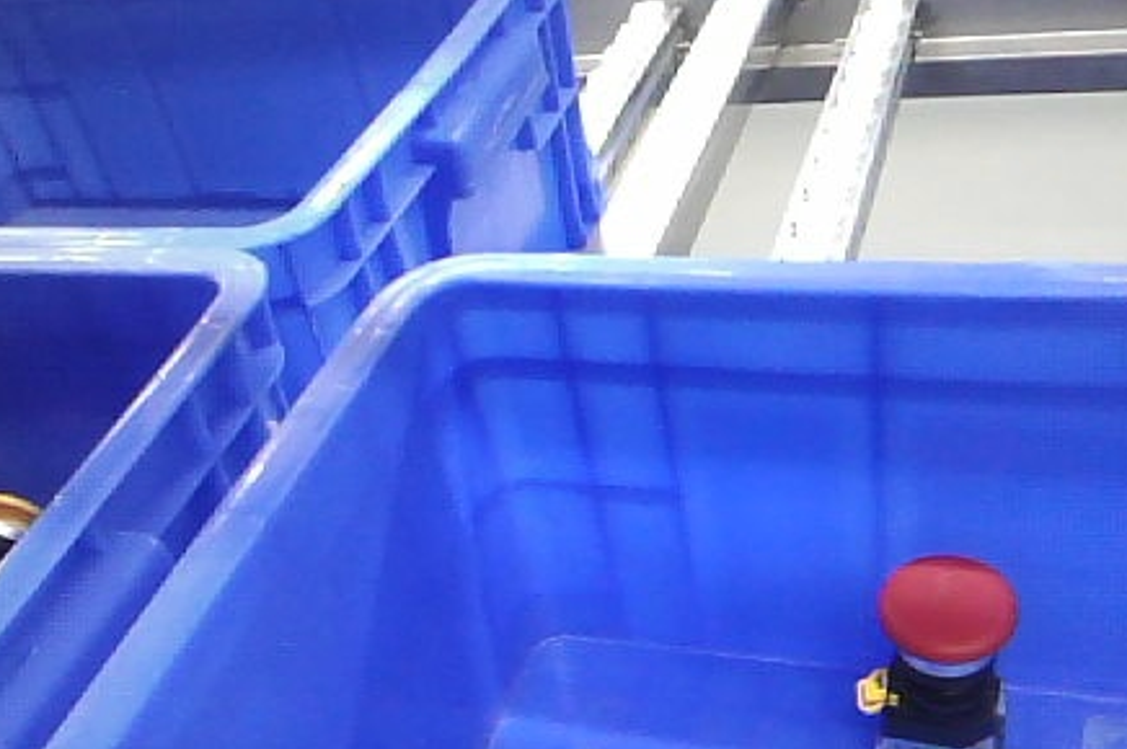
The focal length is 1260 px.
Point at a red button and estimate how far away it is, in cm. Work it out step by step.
Pixel: (947, 605)
Edge pixels: (880, 609), (1017, 609)
Size in pixels = 1017 − 880 = 137 px
Real size ≈ 3.6 cm
Distance from the camera = focal length × real size ÷ size in pixels = 1260 × 3.6 ÷ 137 = 33.1 cm
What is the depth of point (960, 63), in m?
0.845
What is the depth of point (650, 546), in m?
0.414
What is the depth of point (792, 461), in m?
0.371
